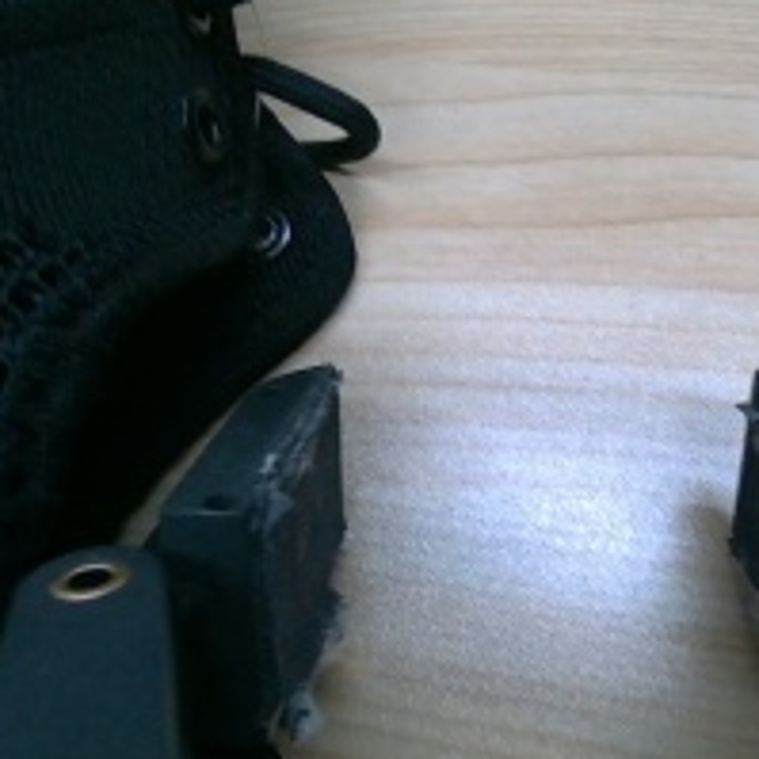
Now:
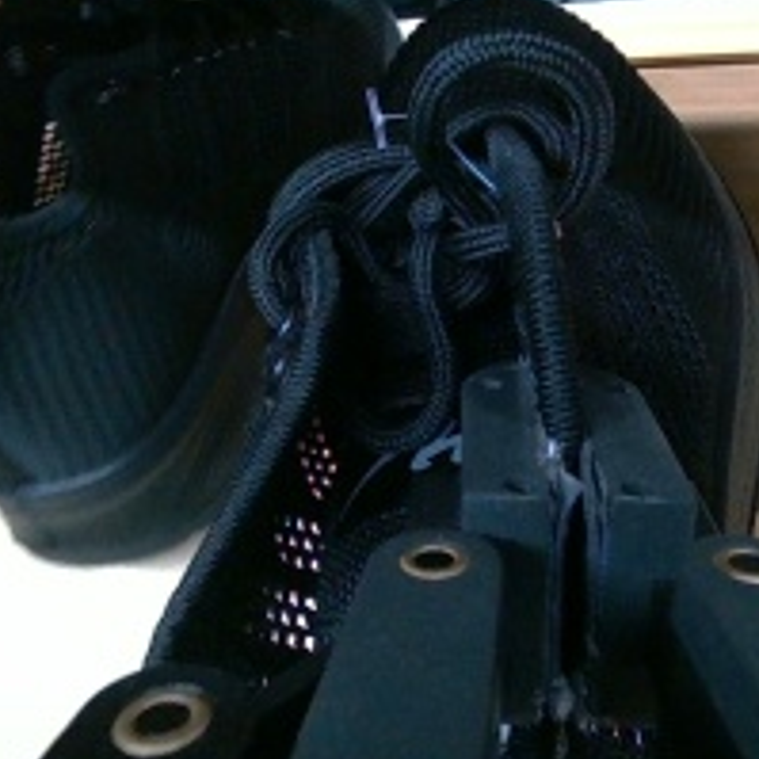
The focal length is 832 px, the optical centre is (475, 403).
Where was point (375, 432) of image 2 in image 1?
moved
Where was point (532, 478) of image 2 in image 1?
on the gripper
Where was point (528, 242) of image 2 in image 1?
moved
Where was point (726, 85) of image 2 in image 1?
out of view
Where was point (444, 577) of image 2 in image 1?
on the gripper
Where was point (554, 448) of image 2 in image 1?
on the gripper
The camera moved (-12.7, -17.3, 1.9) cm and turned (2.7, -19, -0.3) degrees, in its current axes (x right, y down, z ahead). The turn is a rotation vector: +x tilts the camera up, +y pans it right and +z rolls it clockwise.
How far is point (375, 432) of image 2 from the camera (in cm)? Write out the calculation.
Same point in image 1: it moved, so can't triangulate
Depth by eye ≈ 12.2 cm
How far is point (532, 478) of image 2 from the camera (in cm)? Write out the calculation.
Same point in image 1: it moves with the camera, so can't triangulate
Depth by eye ≈ 8.3 cm
